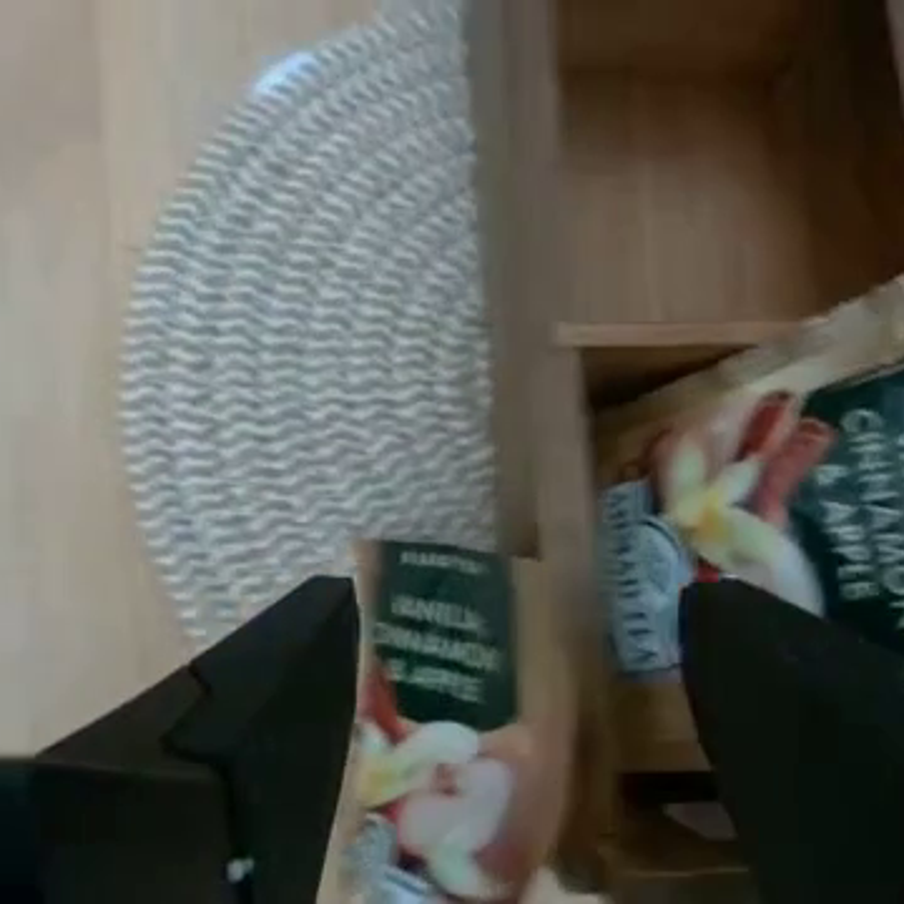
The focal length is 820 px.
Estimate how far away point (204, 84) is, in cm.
19.3
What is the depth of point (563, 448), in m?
0.128
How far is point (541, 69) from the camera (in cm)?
14.3
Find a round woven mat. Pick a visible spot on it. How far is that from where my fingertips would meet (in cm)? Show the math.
Where the fingertips would meet: pixel (523, 592), depth ~ 10.9 cm
Round woven mat: pixel (302, 352), depth ~ 18.0 cm
Forward = object depth - fingertip depth = 18.0 - 10.9 = 7.1 cm
Right of the fingertips ~ -4.2 cm
Down from the fingertips ~ -4.1 cm
Straight-line distance = sqrt(forward**2 + right**2 + down**2) = sqrt(7.1**2 + (-4.2)**2 + (-4.1)**2) = 9.2 cm
